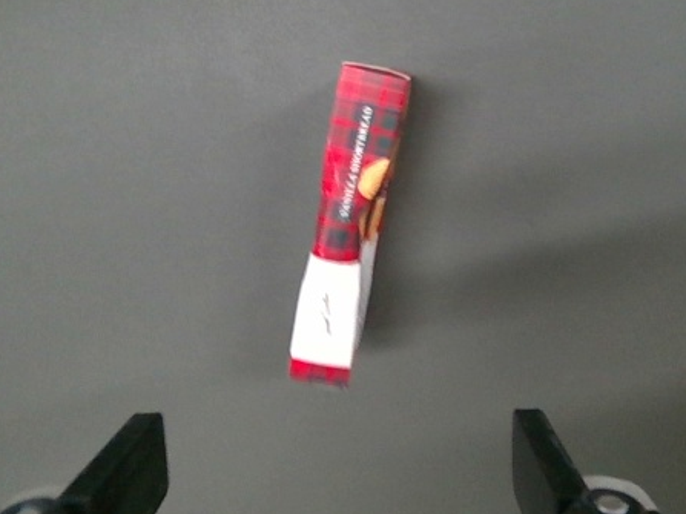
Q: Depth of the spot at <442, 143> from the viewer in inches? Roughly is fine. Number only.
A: 18
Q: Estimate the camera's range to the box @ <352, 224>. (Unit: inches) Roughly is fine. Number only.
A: 14
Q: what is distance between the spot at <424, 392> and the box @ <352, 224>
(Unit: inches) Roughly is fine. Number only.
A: 8
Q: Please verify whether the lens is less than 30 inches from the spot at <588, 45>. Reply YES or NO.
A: YES.
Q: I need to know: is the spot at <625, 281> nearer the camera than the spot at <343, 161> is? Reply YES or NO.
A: NO.
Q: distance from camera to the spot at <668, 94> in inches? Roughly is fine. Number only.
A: 17
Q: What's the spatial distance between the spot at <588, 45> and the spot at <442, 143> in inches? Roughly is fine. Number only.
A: 5
